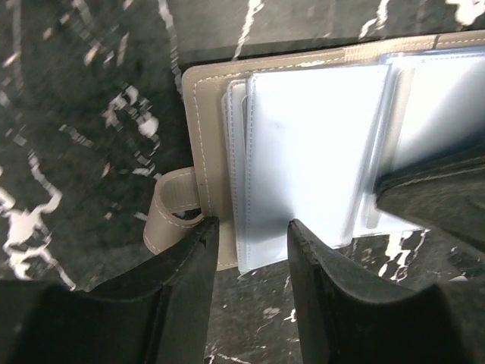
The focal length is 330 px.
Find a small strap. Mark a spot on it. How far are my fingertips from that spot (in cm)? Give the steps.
Where the fingertips would meet: pixel (251, 224), depth ≈ 14.9 cm
Small strap: pixel (176, 197), depth ≈ 13.6 cm
Ahead = object depth - fingertip depth = 13.6 - 14.9 = -1.3 cm
Right of the fingertips ≈ -3.1 cm
Down from the fingertips ≈ -1.3 cm
Straight-line distance = sqrt(ahead^2 + right^2 + down^2) = sqrt((-1.3)^2 + (-3.1)^2 + (-1.3)^2) = 3.6 cm
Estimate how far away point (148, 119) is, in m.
0.116
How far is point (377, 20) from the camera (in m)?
0.120
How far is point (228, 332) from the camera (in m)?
0.209
